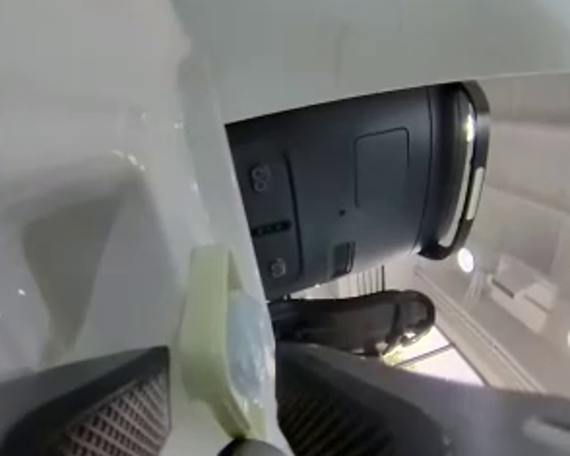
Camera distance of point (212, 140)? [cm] 18.4
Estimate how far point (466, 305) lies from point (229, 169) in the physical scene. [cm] 700.7
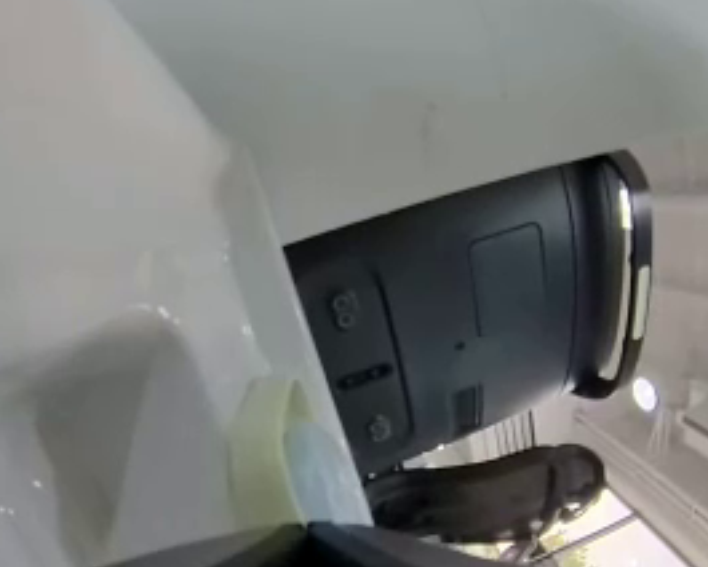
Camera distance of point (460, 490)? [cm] 93.8
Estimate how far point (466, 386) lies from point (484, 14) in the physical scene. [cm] 53.9
